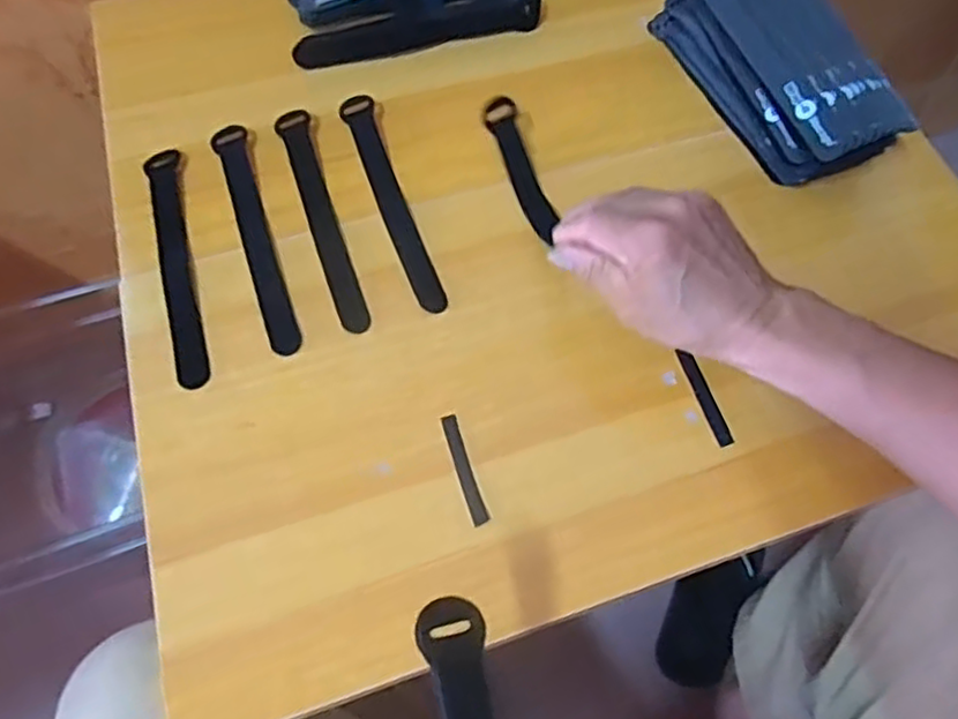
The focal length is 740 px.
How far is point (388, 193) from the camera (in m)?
0.52
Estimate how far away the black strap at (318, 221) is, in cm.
51.8
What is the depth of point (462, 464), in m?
0.43
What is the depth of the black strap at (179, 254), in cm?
49.6
